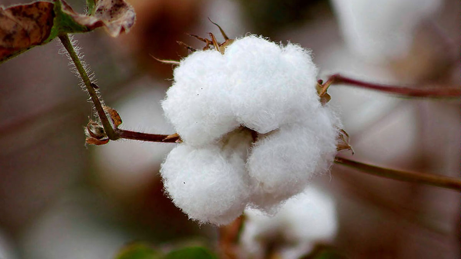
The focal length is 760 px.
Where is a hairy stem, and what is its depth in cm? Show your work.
Location: (89, 86)
Edges: (62, 34), (115, 139)
Apparent span = √((115 - 62)² + (139 - 34)²) = 118 px
True span ≈ 3.9 cm
Distance = focal length × true span / apparent span = 760 × 3.9 / 118 = 25.1 cm
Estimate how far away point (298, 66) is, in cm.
25.1
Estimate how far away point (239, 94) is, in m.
0.24
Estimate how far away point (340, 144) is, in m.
0.27
